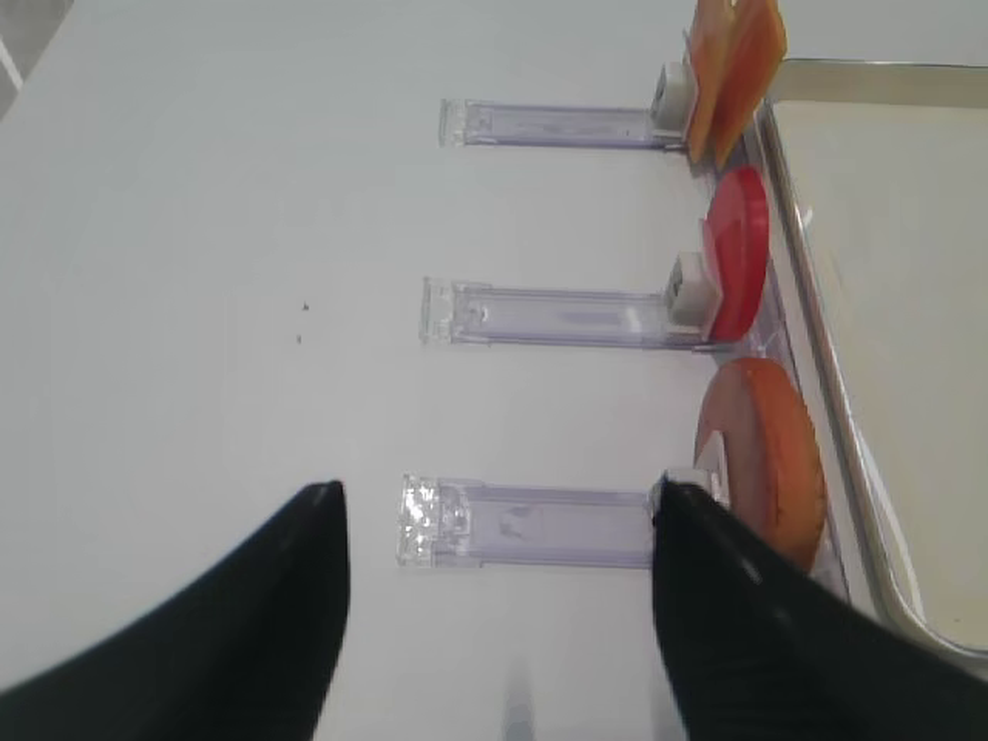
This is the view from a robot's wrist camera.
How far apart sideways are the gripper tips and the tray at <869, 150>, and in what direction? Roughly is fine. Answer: 23 centimetres to the right
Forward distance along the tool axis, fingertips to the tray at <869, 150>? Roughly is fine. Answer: approx. 38 centimetres
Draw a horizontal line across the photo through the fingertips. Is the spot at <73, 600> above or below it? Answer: below
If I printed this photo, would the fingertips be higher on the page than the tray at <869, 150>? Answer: no
